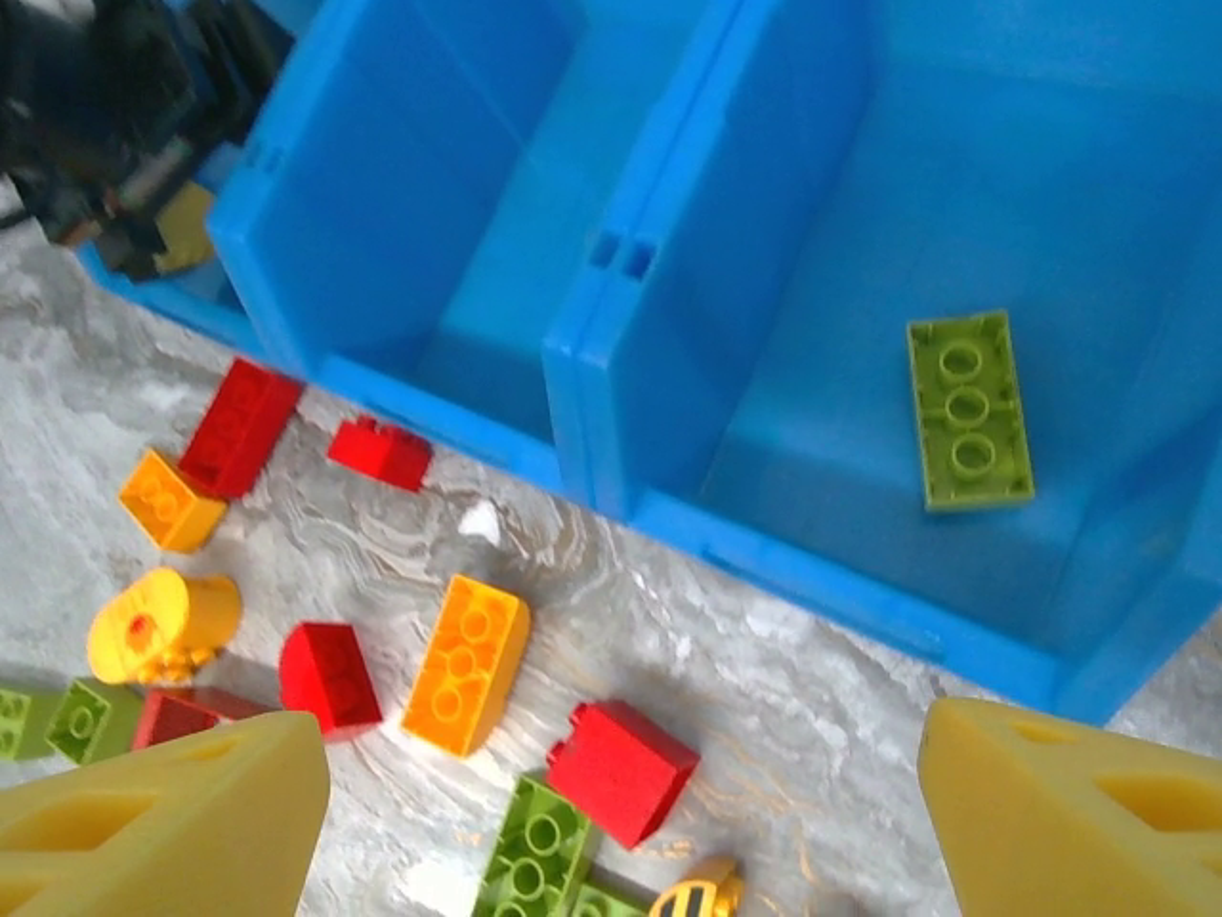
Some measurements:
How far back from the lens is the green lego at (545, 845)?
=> 10.5 in
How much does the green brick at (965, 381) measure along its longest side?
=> 2.5 in
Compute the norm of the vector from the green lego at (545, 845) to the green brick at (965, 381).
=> 8.6 in
